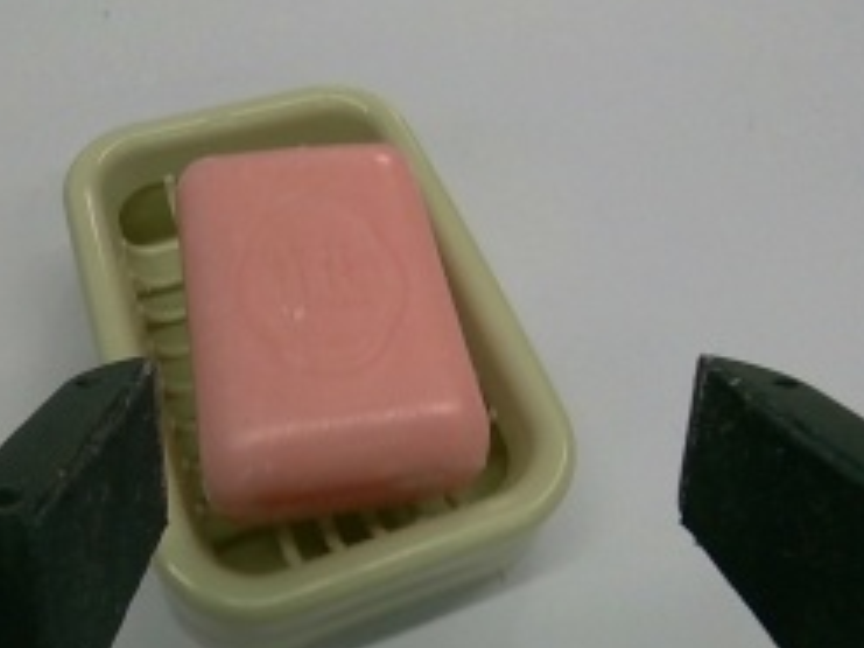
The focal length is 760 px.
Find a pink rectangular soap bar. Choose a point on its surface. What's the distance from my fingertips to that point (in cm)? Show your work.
Where the fingertips would meet: at (407, 411), depth: about 11.4 cm
Pink rectangular soap bar: at (330, 316), depth: about 14.0 cm
Ahead = object depth - fingertip depth = 14.0 - 11.4 = 2.6 cm
Right of the fingertips: about -1.2 cm
Down from the fingertips: about -1.6 cm
Distance = sqrt(ahead^2 + right^2 + down^2) = sqrt(2.6^2 + (-1.2)^2 + (-1.6)^2) = 3.3 cm
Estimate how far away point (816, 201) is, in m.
0.22
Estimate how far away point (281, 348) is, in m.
0.14
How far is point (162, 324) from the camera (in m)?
0.17
